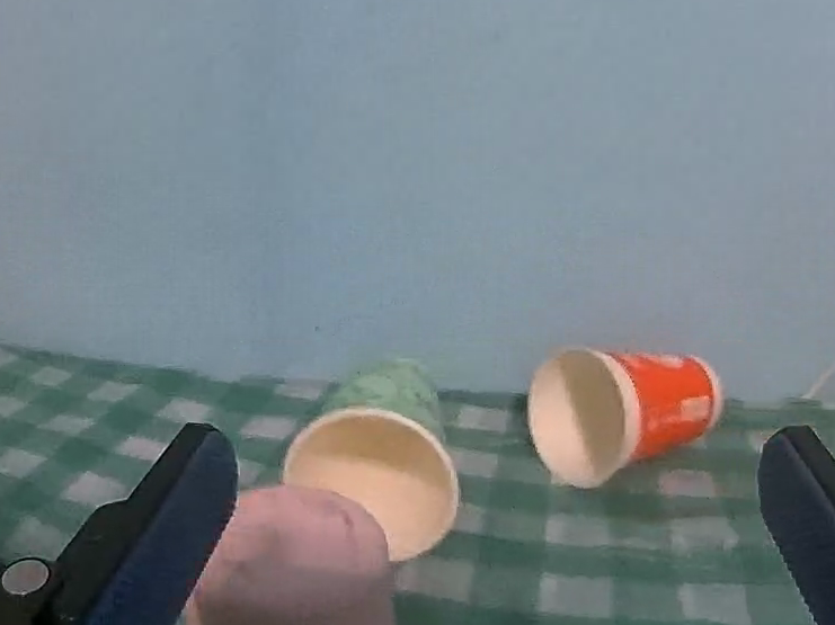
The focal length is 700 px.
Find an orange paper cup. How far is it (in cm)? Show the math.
Position in the image: (600, 408)
Edges: (533, 441), (700, 359)
Apparent size = √((700 - 533)² + (441 - 359)²) = 186 px
Real size ≈ 11.9 cm
Distance = focal length · real size / apparent size = 700 · 11.9 / 186 = 44.8 cm
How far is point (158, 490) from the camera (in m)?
0.09
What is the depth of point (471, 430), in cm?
45.8
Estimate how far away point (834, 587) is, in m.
0.08
